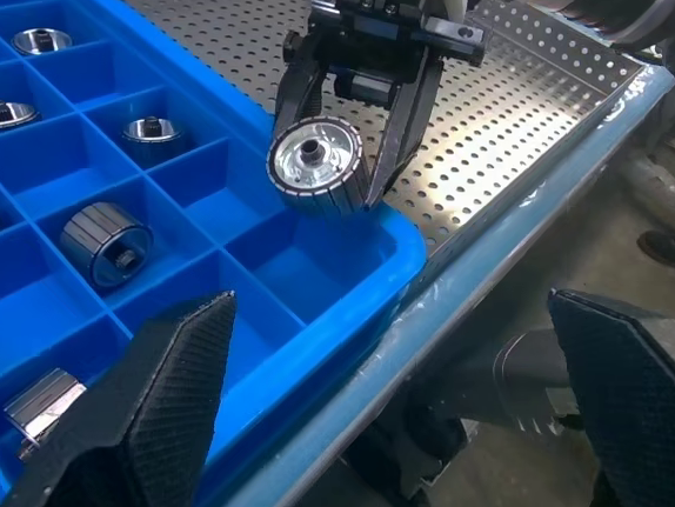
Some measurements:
estimated depth of the surface at <53, 178>: 249 millimetres
Distance (the surface at <519, 62>, the surface at <376, 92>): 337 millimetres
closest between the surface at <519, 62> and the surface at <432, 209>: the surface at <432, 209>
